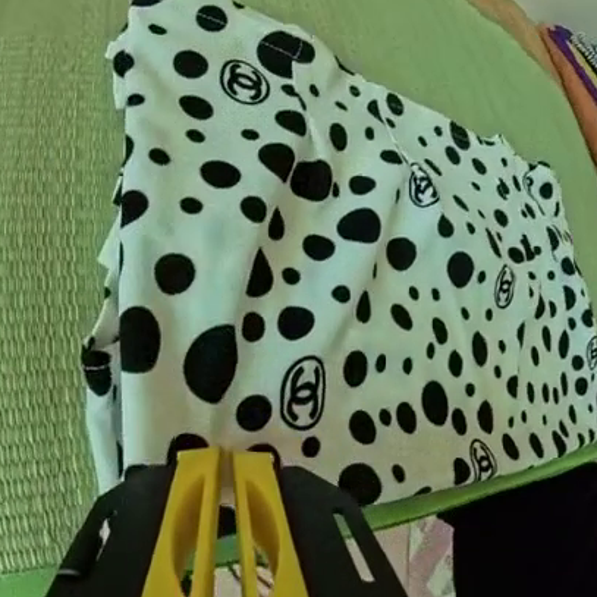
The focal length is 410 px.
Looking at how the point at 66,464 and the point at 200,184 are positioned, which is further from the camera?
the point at 200,184

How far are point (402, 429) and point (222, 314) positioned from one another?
0.452 feet

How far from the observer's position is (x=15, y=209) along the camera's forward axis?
0.190 metres

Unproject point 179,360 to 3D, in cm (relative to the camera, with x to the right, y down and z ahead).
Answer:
(-5.2, 2.6, 17.8)

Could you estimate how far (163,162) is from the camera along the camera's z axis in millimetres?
213

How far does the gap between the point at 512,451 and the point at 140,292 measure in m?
0.317

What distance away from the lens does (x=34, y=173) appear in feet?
0.660

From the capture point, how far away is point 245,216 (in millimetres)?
225

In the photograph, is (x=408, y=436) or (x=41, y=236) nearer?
(x=41, y=236)

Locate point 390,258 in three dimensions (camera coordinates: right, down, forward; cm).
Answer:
(6.4, -3.0, 29.7)

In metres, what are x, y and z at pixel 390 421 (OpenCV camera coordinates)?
(0.059, 0.073, 0.249)

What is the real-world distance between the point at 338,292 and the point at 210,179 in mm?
95

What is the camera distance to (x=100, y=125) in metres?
0.231

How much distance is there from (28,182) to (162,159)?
72 mm

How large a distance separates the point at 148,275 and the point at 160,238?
0.81 inches

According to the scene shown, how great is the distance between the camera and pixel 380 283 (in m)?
0.284

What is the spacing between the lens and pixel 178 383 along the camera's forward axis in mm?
175

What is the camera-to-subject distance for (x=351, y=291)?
25.5 centimetres

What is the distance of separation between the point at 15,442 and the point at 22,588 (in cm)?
7.1

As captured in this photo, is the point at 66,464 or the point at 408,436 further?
the point at 408,436

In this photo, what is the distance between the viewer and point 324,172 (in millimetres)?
282
